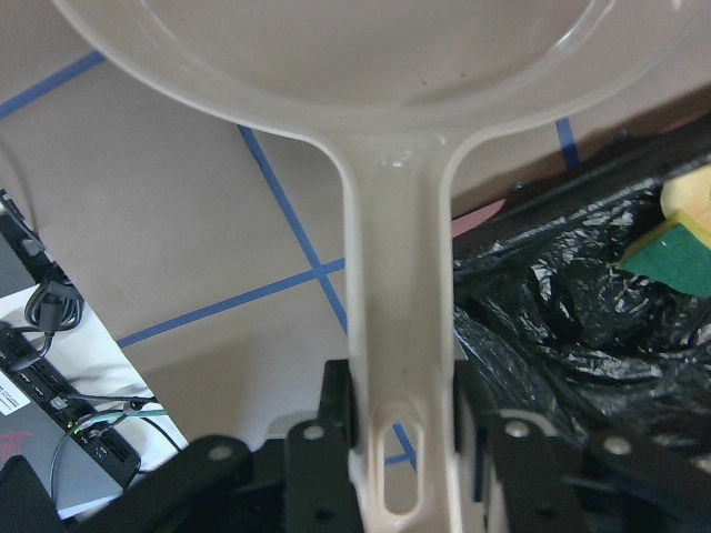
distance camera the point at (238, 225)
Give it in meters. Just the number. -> 0.476
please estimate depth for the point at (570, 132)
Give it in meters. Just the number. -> 0.415
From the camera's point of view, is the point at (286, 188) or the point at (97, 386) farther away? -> point at (97, 386)
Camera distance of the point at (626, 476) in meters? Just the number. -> 0.096
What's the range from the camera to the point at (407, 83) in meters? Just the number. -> 0.203
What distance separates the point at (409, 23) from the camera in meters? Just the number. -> 0.199
